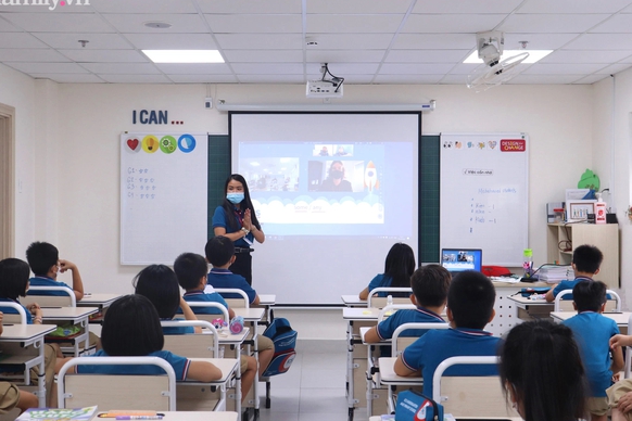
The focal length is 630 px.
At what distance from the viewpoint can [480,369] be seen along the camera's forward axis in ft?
7.78

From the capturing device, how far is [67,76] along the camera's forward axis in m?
6.35

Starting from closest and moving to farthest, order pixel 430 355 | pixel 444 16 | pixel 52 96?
pixel 430 355, pixel 444 16, pixel 52 96

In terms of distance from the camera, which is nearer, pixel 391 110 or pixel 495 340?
pixel 495 340

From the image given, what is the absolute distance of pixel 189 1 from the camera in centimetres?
398

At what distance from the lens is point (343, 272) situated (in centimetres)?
673

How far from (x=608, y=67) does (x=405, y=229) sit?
8.27ft

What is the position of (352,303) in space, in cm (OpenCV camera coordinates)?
(28, 72, 484)

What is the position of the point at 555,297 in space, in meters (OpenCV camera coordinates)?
(1.78, 0.65, 4.64)

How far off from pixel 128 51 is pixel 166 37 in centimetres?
61

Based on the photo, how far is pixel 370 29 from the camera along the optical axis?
15.3 feet

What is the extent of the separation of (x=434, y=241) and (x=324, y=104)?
6.21 feet

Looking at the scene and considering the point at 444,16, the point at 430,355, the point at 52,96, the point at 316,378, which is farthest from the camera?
the point at 52,96

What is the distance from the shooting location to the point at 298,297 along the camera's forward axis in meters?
6.75

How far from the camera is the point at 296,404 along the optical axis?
15.3ft

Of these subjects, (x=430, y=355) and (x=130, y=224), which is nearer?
(x=430, y=355)

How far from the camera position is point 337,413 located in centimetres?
441

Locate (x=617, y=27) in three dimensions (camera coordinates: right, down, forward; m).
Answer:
(2.21, -1.34, 4.57)

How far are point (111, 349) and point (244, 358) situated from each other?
164 centimetres

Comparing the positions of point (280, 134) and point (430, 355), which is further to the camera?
point (280, 134)

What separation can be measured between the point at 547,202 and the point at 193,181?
382 centimetres

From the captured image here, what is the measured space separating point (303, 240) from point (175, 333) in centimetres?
367

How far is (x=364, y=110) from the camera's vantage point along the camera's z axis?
664 centimetres
